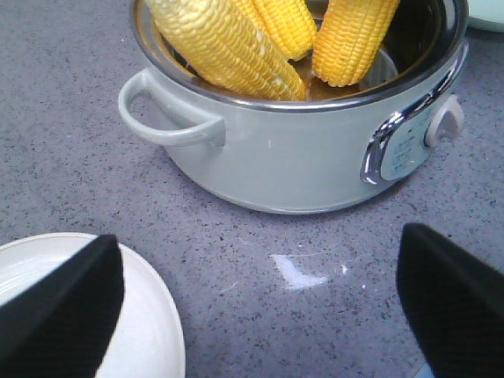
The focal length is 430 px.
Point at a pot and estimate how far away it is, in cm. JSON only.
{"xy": [320, 154], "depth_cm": 27.1}
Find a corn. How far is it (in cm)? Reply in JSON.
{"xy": [358, 18], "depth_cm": 33.1}
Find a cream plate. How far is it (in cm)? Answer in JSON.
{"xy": [147, 347], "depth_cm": 28.3}
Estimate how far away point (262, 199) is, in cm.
31.0
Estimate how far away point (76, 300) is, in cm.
9.3
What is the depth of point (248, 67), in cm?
26.0
